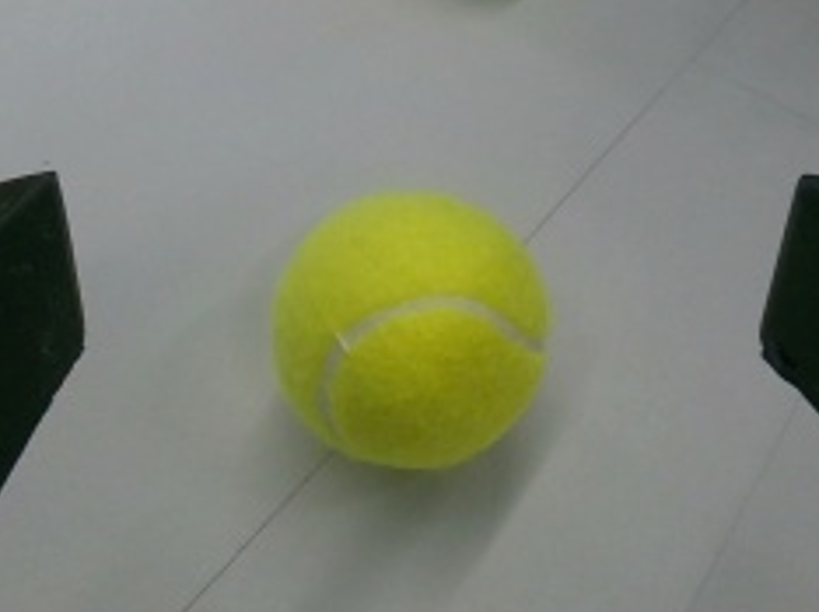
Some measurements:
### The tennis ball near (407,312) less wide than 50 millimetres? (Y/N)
N

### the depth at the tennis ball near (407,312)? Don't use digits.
one hundred fifty-six millimetres

